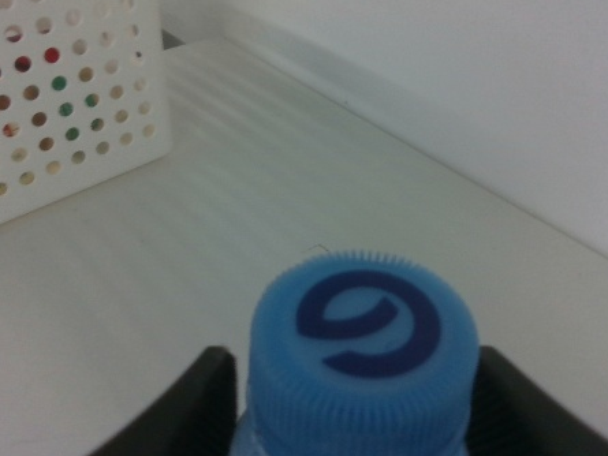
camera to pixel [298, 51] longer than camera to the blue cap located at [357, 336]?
Yep
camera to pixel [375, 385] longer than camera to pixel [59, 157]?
Nope
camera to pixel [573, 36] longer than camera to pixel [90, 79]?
Nope
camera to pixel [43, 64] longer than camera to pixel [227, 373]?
Yep
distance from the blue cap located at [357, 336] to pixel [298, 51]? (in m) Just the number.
0.426
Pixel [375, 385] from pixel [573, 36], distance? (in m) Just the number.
0.276
